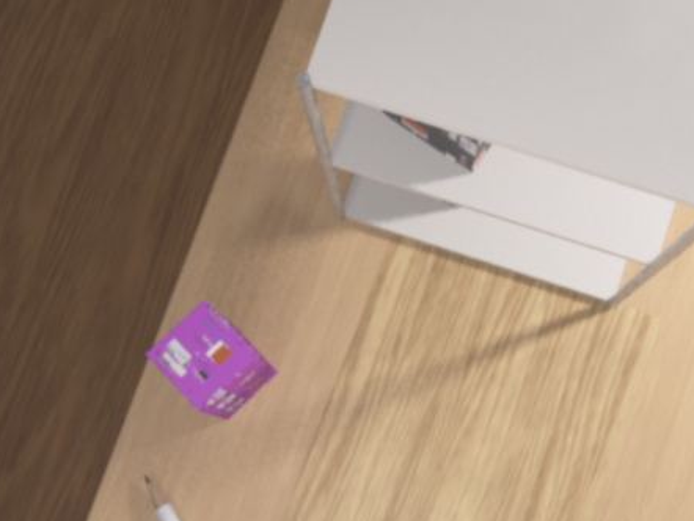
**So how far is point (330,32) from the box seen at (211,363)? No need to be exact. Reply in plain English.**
Around 0.4 m, point to point.

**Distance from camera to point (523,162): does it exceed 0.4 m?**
Yes

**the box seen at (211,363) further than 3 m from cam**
No

